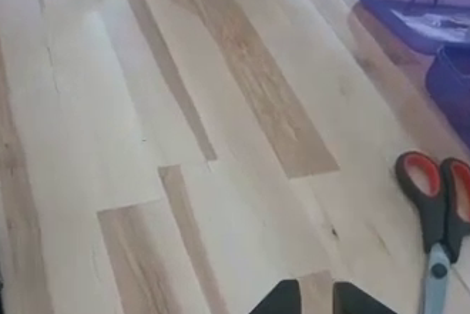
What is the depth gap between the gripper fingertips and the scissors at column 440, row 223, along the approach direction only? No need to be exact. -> 22 centimetres
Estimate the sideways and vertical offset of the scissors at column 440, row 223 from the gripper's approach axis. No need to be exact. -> 11 centimetres to the right / 7 centimetres down
